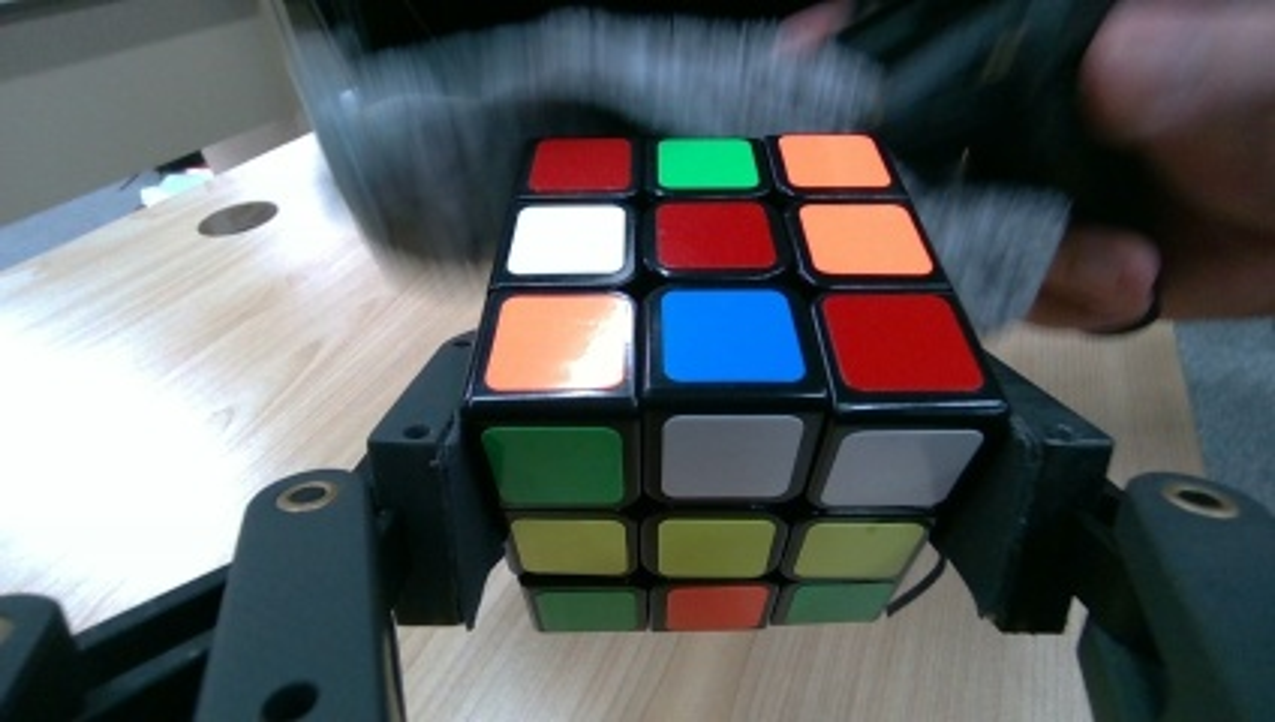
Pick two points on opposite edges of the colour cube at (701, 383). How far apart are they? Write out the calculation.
Physical size ≈ 6.2 cm
Edge pixels: (466, 388), (990, 377)
Size in the image = √((990 − 466)² + (388 − 377)²) = 524 px
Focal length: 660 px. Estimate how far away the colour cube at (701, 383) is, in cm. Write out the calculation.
Distance from the camera = focal length × physical size ÷ size in the image = 660 × 6.2 ÷ 524 = 7.8 cm
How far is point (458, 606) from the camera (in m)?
0.079
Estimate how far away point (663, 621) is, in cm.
10.9
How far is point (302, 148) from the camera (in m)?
0.521
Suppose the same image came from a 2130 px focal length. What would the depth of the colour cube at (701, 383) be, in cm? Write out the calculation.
Distance from the camera = focal length × physical size ÷ size in the image = 2130 × 6.2 ÷ 524 = 25.2 cm
